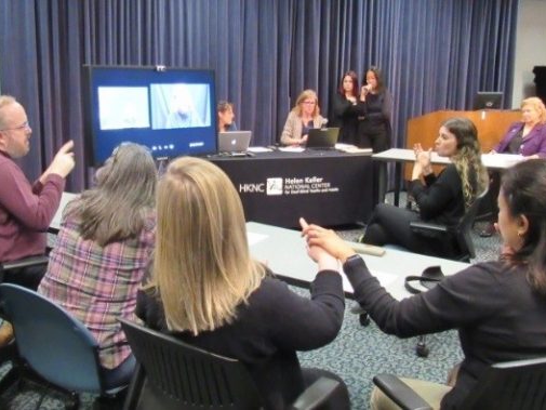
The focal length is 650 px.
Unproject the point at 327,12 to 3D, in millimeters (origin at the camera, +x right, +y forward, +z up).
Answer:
(573, 6988, 2054)

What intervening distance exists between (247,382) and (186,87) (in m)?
2.89

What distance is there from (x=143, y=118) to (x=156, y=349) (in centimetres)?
249

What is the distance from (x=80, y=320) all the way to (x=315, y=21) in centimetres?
560

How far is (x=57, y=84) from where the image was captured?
546 cm

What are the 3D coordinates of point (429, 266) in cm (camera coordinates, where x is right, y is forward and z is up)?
(54, 227, -21)

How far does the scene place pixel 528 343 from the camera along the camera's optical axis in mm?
1468

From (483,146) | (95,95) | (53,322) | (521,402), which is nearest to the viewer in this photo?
(521,402)

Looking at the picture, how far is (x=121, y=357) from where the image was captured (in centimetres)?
191

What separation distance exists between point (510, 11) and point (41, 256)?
745cm

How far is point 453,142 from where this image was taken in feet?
11.5

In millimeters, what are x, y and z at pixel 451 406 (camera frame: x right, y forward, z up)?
(418, 1555, -473)

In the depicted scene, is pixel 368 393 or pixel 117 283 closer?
pixel 117 283

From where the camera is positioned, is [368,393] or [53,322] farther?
[368,393]

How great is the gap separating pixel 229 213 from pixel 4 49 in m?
4.42

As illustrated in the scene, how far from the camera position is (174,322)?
140 centimetres

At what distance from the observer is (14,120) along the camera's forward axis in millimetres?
2506

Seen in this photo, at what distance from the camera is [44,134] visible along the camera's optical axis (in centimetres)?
542

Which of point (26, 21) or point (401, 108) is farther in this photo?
point (401, 108)

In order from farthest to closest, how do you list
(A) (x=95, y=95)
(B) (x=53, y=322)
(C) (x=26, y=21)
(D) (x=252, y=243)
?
(C) (x=26, y=21) → (A) (x=95, y=95) → (D) (x=252, y=243) → (B) (x=53, y=322)

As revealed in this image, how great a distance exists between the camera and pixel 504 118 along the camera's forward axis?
22.3ft

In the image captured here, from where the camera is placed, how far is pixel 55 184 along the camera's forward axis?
2570 mm

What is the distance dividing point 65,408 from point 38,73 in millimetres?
3661
